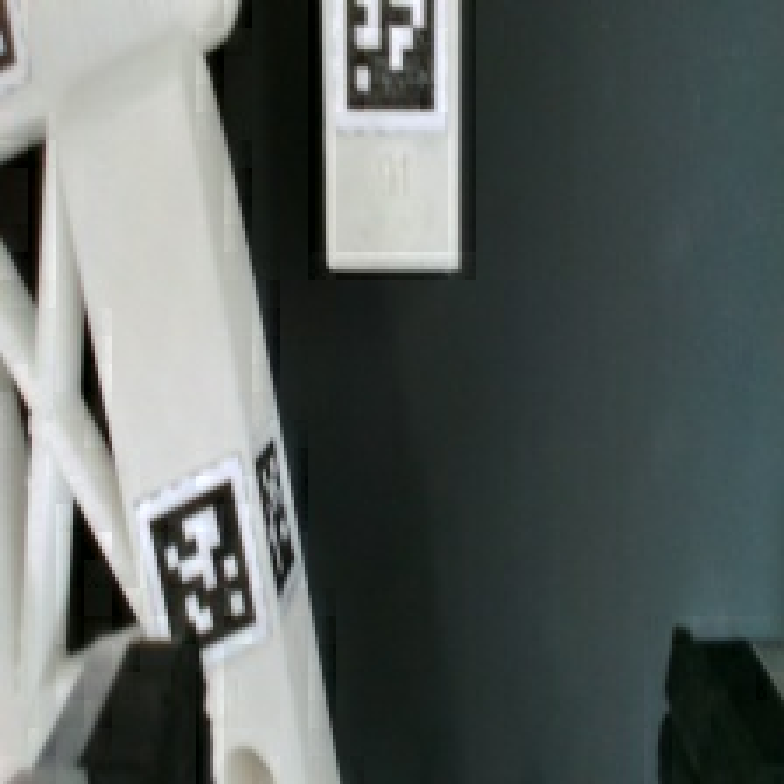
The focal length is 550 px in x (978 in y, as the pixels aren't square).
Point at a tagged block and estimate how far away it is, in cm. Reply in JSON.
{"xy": [393, 141], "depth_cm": 12.6}
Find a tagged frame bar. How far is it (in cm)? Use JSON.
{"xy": [159, 421], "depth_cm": 13.0}
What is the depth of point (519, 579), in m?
0.162
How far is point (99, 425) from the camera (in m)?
0.155
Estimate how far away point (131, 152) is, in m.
0.127
